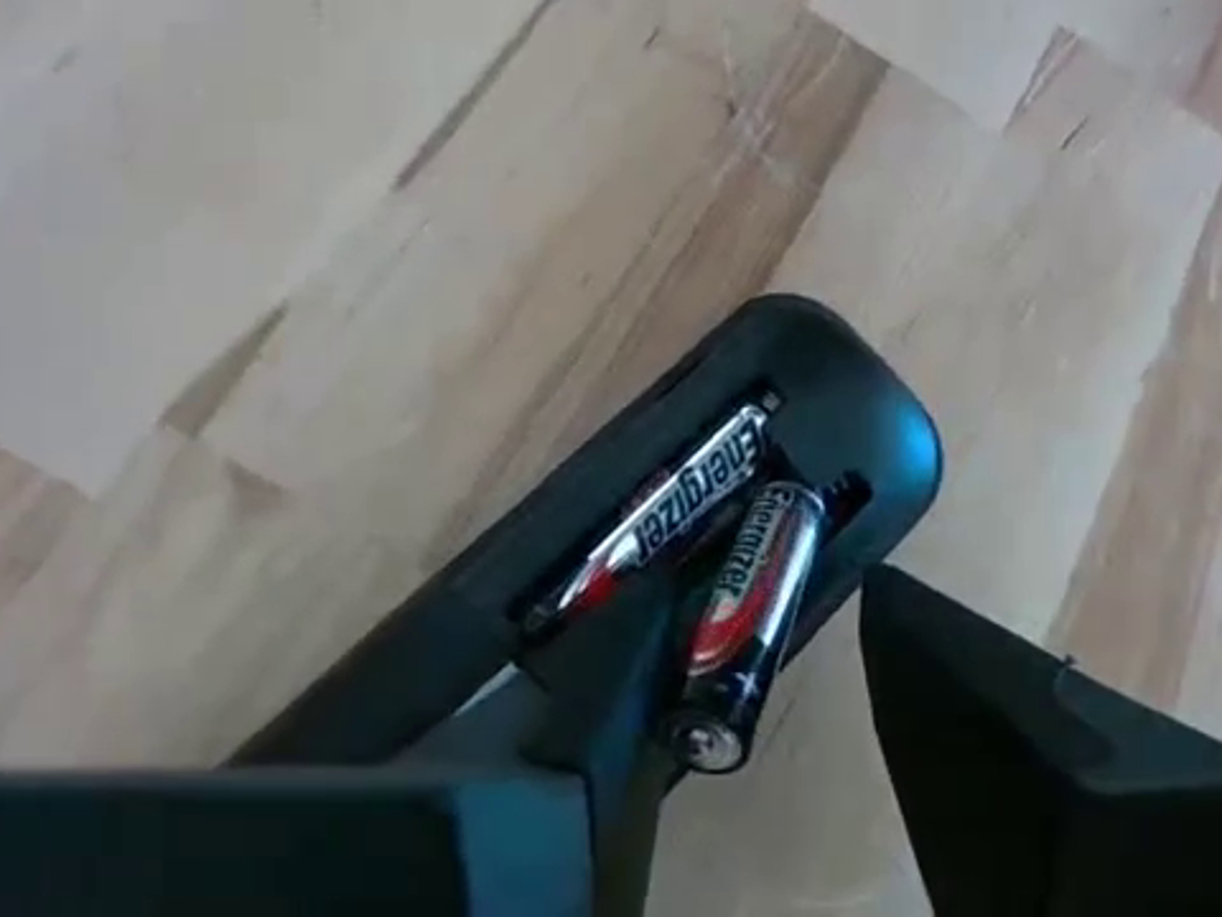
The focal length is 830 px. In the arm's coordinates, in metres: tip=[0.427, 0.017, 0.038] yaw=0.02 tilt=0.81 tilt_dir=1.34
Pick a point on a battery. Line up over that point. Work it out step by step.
Battery: pixel (752, 610)
Spot straight below the gripper: (775, 609)
Gap right in the image ≈ -0.008 m
Gap up in the image ≈ -0.005 m
Image right, in the arm's axes = (cos(yaw), sin(yaw)) = (cos(0.02), sin(0.02)) = (1.000, 0.020)
Image up, in the arm's axes = (-sin(yaw), cos(yaw)) = (-0.020, 1.000)
Move = gap right · image right + gap up · image up = -0.008 · (1.000, 0.020) + (-0.005) · (-0.020, 1.000) = (-0.008, -0.005) m
Target = tip + move = (0.427, 0.017) + (-0.008, -0.005) = (0.419, 0.012) m
Length of the move = √((-0.008)² + (-0.005)²) = 0.009 m
Lined up to begin with (within 0.02 m)? 0.009 < 0.02, so yes
